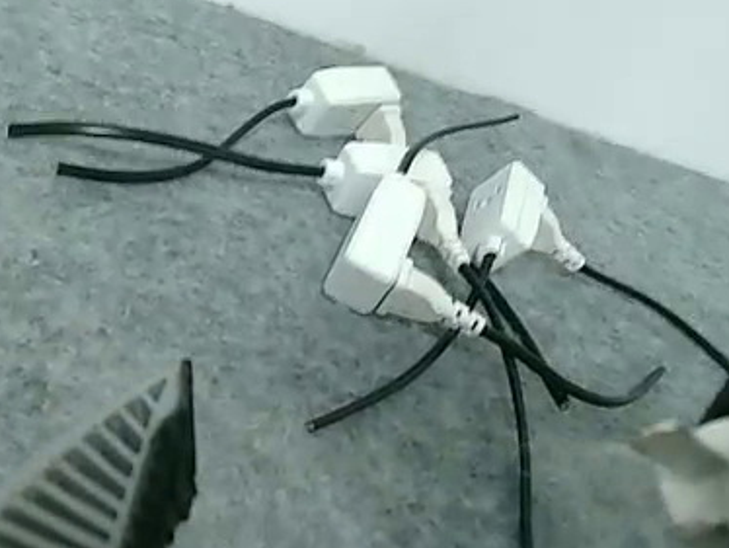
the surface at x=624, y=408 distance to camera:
15 inches
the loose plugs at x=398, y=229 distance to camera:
13 inches
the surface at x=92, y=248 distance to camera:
11 inches
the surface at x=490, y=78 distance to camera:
21 inches
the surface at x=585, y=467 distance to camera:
13 inches
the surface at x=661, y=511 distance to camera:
13 inches
